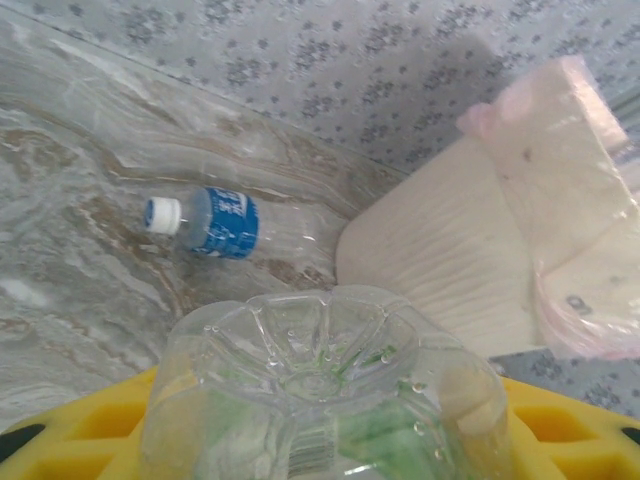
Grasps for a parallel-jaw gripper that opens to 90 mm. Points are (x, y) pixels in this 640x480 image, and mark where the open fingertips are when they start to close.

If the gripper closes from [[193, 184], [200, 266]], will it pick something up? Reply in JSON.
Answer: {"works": true}

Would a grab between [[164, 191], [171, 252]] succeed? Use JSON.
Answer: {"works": true}

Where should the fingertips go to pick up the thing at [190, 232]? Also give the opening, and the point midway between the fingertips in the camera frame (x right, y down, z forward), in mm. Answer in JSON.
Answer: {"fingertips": [[196, 188], [202, 263]], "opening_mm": 75, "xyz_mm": [-112, -15, 350]}

